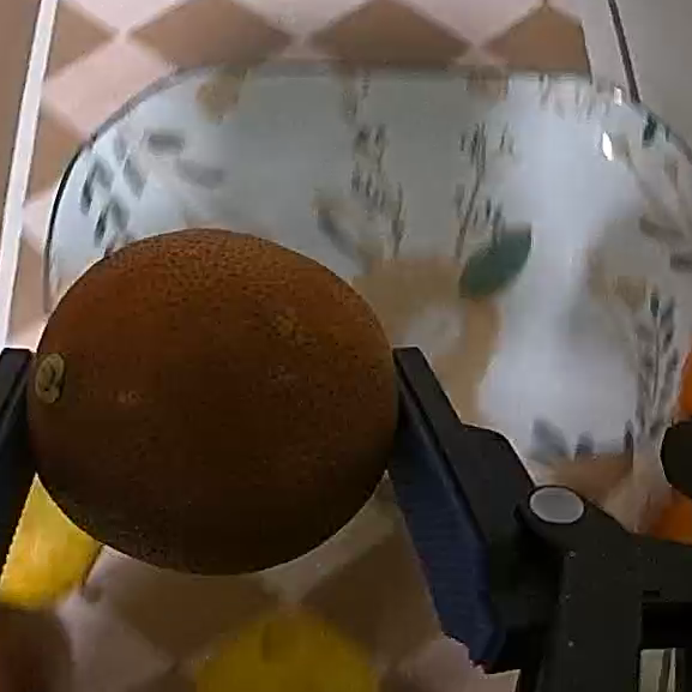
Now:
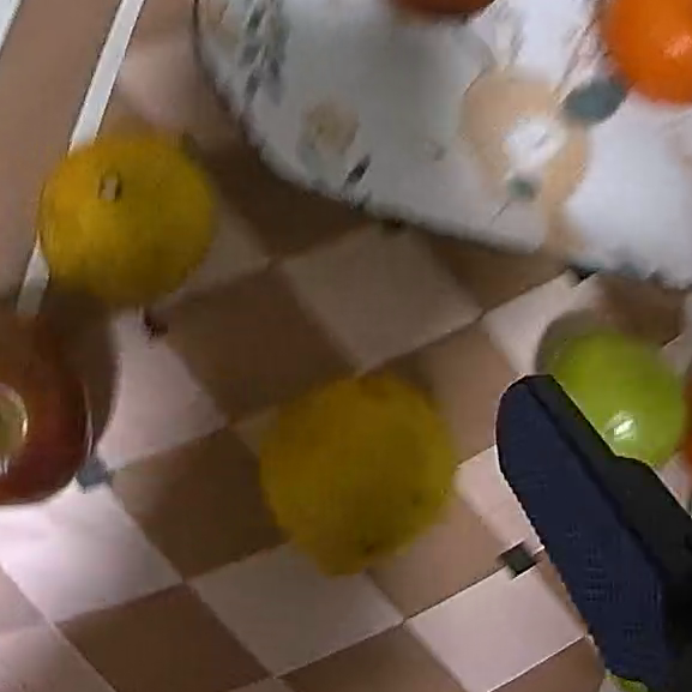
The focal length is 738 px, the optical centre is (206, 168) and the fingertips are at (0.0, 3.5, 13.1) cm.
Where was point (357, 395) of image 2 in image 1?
[256, 658]
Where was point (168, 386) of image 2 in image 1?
[115, 639]
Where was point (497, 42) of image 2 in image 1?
[377, 232]
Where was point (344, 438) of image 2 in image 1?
out of view
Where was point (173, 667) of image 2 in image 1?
out of view
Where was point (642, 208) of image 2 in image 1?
[561, 370]
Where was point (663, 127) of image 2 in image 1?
[577, 269]
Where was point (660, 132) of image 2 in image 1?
[574, 276]
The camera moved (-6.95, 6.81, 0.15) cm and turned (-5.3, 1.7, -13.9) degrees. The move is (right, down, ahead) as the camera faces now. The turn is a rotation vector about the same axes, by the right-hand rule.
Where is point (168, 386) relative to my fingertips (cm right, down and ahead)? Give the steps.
Match in image 1: (115, 639)
Lens distortion: too large to triangulate
Estimated depth: about 25.4 cm
Right of the camera: about -1.3 cm
Down from the camera: about 7.7 cm
From the fingertips = (right, down, depth) - fingertips = (-1.3, 7.7, 25.4) - (0.0, 3.5, 13.1) = (-1.3, 4.2, 12.3) cm
Between the fingers? no
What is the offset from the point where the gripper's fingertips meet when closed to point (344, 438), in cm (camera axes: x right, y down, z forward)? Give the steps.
Match in image 1: out of view, so can't triangulate
Estimated depth: about 19.9 cm
Right of the camera: about 4.0 cm
Down from the camera: about 7.7 cm
From the fingertips = (right, down, depth) - fingertips = (4.0, 7.7, 19.9) - (0.0, 3.5, 13.1) = (4.0, 4.2, 6.8) cm
Between the fingers? no
